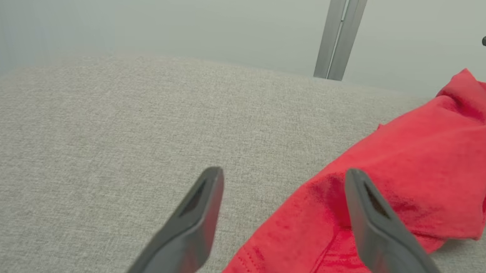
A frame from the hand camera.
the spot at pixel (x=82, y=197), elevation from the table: 0.0 cm
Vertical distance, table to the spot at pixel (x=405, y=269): 11.2 cm
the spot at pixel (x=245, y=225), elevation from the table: 0.0 cm
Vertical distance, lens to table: 17.1 cm
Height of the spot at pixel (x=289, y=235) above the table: 2.5 cm
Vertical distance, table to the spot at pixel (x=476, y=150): 5.3 cm
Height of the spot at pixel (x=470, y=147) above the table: 5.4 cm
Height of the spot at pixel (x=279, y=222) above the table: 2.9 cm
